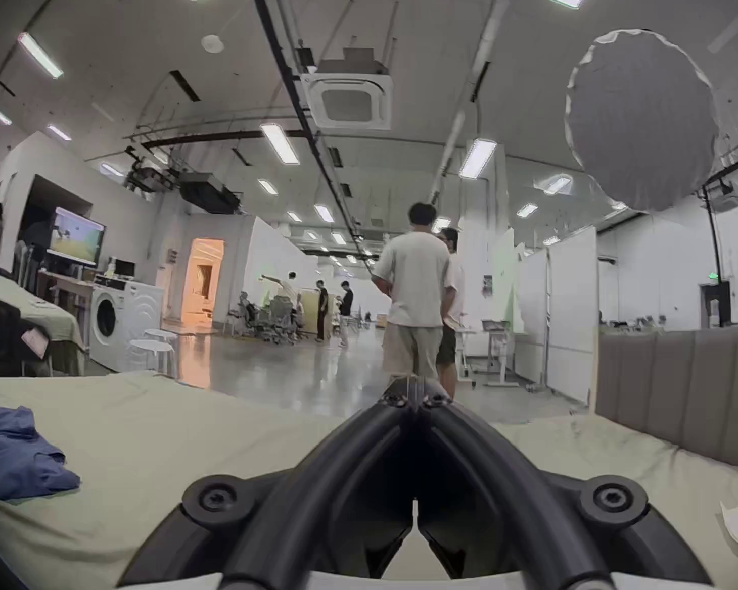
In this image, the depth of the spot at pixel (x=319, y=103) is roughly 9.8 ft.
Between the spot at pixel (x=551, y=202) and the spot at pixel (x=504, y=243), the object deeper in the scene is the spot at pixel (x=551, y=202).
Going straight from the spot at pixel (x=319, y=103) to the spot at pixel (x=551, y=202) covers 19.8 ft.
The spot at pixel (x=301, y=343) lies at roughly 20.9 ft from the camera.
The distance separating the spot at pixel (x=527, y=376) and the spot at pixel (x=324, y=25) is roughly 19.7 ft.
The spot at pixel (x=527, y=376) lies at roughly 11.3 ft from the camera.
